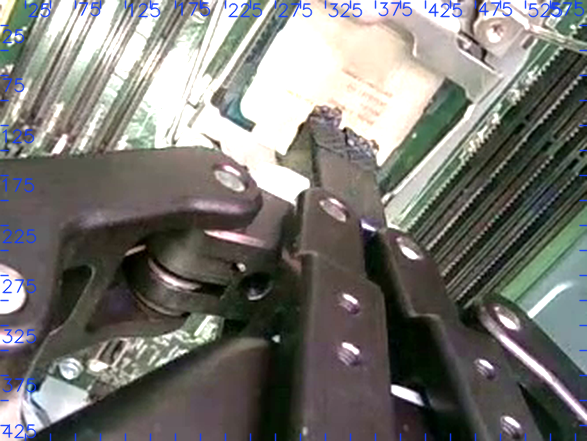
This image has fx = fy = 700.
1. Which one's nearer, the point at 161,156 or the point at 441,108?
The point at 161,156.
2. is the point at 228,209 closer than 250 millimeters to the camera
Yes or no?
Yes.
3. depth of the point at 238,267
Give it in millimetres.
113 millimeters.
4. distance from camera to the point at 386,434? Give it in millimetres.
73 millimeters.
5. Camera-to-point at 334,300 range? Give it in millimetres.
92 millimeters.
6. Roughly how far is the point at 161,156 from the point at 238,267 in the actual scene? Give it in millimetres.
22 millimeters.
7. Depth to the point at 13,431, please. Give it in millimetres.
69 millimeters.
